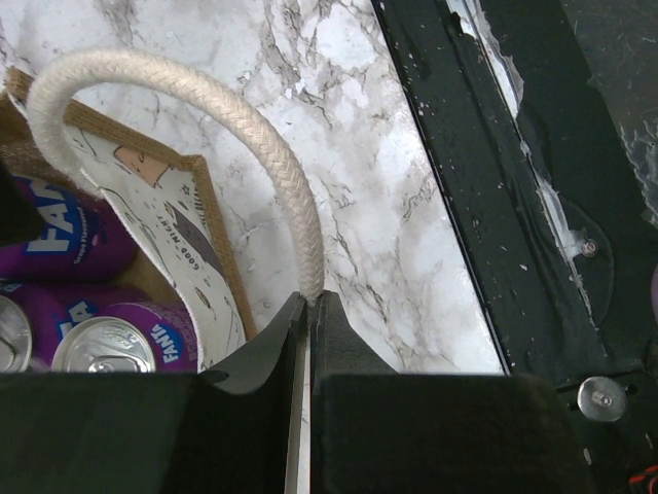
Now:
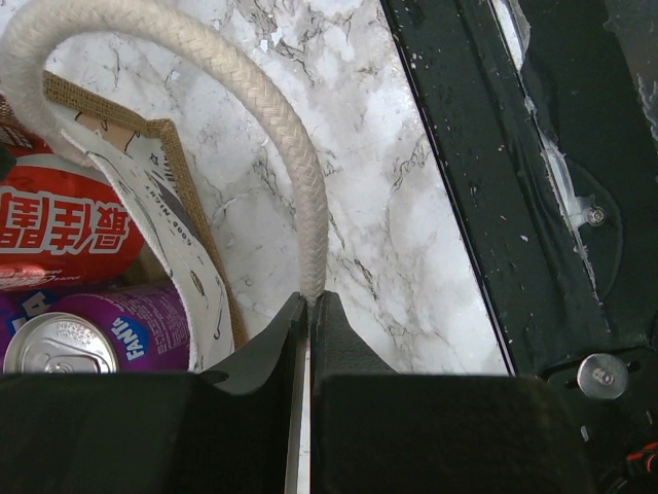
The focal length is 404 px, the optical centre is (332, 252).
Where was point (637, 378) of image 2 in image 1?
[635, 401]
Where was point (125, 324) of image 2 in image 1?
[163, 330]
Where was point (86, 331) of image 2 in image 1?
[129, 335]
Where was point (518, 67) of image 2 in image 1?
[514, 115]
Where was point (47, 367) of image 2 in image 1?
[92, 367]
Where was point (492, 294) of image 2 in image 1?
[495, 320]
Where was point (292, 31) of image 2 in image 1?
[314, 82]
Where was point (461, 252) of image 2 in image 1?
[465, 280]
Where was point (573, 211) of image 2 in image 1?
[567, 243]
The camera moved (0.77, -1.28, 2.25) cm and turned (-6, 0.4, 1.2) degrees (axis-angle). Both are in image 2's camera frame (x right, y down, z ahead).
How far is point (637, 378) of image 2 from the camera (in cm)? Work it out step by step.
Match in image 1: (635, 401)
Lens distortion: small
Without the rotation = (635, 401) rotated by (6, -0.4, -1.2) degrees = (624, 348)
Disparity in y = 348 - 378 = -30 px
Pixels from centre = 348 - 252 = 96 px
Depth = (focal length * move down - pixels from centre * move ahead) / disparity = (404 * (-1.28) - 96 * 2.25) / (-30) = (-517.12 - 216) / (-30) = -733.12 / (-30) = 24.4 cm
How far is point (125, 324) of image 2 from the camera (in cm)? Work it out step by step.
Match in image 1: (163, 330)
Lens distortion: small
Without the rotation = (163, 330) rotated by (6, -0.4, -1.2) degrees = (163, 290)
Disparity in x = 163 - 125 = 38 px
Pixels from centre = 163 - 332 = -169 px
Depth = (focal length * move right - pixels from centre * move ahead) / disparity = (404 * 0.77 - (-169) * 2.25) / 38 = (311.08 - (-380.25)) / 38 = 691.33 / 38 = 18.2 cm
